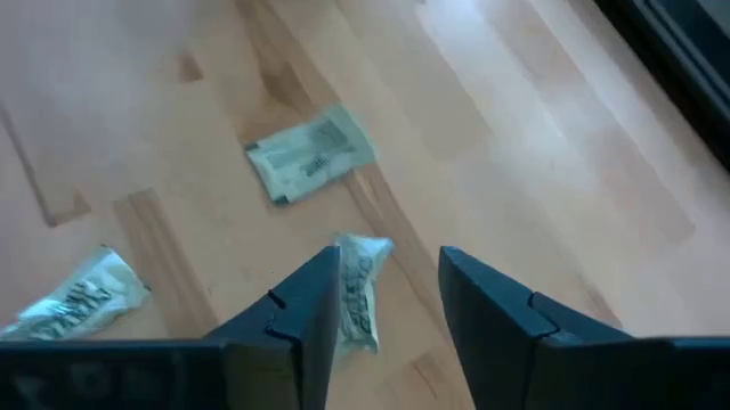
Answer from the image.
For this photo, is the spot at pixel (657, 144) or the spot at pixel (142, 79) closer to the camera?
Answer:
spot at pixel (142, 79)
Could you work out the distance between the spot at pixel (621, 150) and the spot at pixel (468, 203), in centimeters? Digits only.
Answer:
11.8
Camera-to-spot at pixel (621, 150) range, in centimeters? Digits only.
Answer:
23.5
Distance of the spot at pixel (657, 144) relative to the spot at pixel (142, 79), in centimeters? Digits only.
Answer:
31.1
depth of the spot at pixel (719, 181)
Give it in centimeters. Digits only.
Answer:
24.4
Tell me the distance between the camera and the spot at pixel (268, 129). Give it in centimeters. Digits only.
Answer:
18.9
If you stretched a string from the spot at pixel (719, 181) straight to the spot at pixel (338, 149), how long would it be, in centimeters? Digits only.
Answer:
25.5
